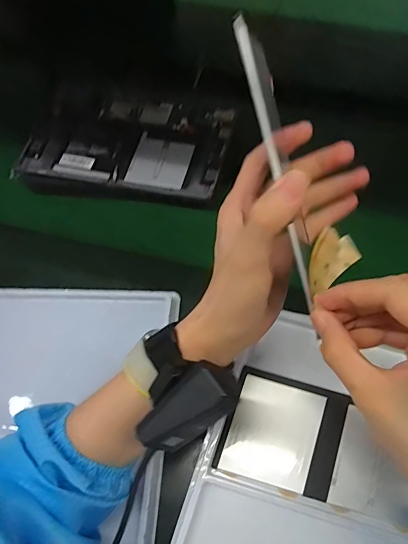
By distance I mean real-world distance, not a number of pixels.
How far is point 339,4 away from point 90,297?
0.673m

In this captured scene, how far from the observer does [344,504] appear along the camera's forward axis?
279 millimetres

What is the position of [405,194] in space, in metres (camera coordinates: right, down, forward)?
(0.275, -0.102, 0.523)

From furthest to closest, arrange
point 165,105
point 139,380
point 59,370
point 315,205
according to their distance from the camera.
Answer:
point 165,105
point 59,370
point 315,205
point 139,380

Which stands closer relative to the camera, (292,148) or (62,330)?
(292,148)

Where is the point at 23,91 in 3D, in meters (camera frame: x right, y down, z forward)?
(-0.303, -0.300, 0.805)

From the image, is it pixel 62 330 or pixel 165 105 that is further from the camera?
pixel 165 105

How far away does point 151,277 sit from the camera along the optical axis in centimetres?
51.9

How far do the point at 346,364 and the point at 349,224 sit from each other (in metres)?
0.403

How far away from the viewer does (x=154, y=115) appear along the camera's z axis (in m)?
0.588

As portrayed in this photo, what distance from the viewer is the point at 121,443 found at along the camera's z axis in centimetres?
29.8

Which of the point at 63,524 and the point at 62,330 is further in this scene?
the point at 62,330

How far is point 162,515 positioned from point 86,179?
40.0cm

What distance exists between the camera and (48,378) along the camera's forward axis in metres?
0.456

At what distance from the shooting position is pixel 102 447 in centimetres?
29.5

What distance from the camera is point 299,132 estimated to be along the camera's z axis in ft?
0.971

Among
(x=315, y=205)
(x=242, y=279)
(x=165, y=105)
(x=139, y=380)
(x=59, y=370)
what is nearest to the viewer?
(x=242, y=279)

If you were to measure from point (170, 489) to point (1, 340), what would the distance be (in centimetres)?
25.1

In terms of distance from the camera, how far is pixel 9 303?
473 mm

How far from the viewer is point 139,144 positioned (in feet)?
1.836

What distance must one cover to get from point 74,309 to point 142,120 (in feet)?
0.904

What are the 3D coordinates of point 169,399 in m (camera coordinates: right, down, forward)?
(-0.021, 0.085, 0.252)
